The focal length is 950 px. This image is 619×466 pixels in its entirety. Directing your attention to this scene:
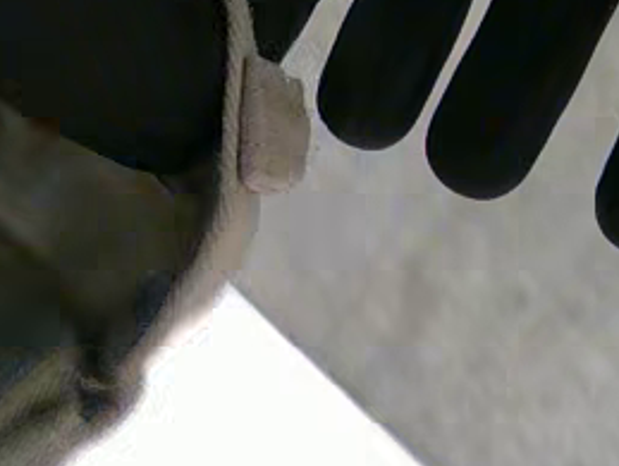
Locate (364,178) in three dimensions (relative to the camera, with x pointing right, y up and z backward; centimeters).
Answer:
(4.5, 4.4, -75.3)

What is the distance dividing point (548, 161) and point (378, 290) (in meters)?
0.169

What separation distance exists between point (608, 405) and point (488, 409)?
3.53 inches

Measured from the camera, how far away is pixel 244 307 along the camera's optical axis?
2.571 feet

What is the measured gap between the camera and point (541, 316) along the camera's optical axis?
67.9 cm

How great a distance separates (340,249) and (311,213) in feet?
0.131

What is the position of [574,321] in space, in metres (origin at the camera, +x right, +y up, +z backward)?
(0.190, -0.063, -0.667)

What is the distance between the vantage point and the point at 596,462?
25.95 inches

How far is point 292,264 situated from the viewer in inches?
31.09

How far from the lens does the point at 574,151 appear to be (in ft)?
2.183

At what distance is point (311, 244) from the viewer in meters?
0.779

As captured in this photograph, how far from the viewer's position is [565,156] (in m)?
0.668

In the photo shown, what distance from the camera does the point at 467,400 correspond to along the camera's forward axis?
2.326 feet

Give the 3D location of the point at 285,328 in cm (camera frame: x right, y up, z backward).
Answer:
(-1.9, -8.0, -79.1)

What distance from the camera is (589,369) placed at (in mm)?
661

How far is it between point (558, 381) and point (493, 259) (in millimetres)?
100
